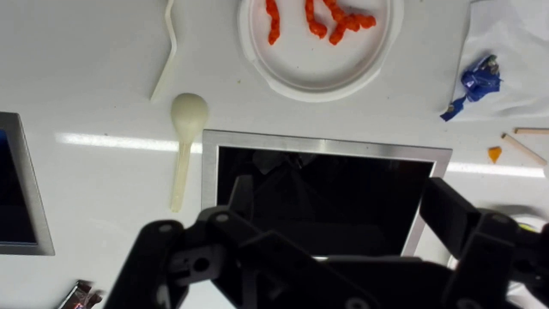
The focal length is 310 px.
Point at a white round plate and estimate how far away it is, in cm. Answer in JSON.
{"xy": [315, 71], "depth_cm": 31.9}
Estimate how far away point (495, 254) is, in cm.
8.8
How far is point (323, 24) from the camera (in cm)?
29.8
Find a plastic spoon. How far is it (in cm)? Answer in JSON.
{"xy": [189, 106], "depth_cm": 32.3}
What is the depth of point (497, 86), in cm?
32.5
